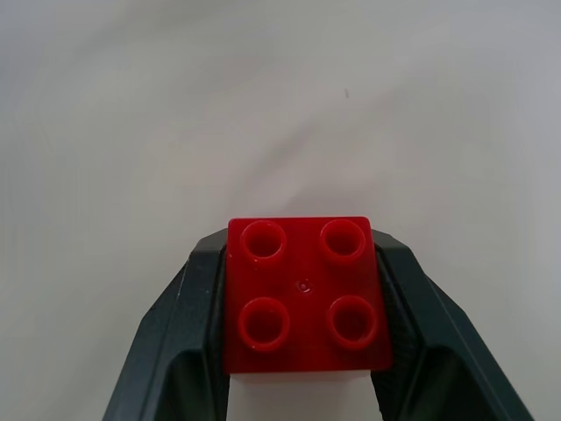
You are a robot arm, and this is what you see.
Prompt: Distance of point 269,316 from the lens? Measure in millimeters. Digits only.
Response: 66

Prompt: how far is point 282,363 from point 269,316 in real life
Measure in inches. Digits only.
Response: 0.4

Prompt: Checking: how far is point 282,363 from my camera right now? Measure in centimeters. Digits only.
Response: 6.5

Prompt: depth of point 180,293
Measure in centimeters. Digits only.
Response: 6.4

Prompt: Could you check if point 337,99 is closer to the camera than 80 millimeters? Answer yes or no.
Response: No.

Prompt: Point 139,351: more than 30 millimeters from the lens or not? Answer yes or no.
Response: Yes.

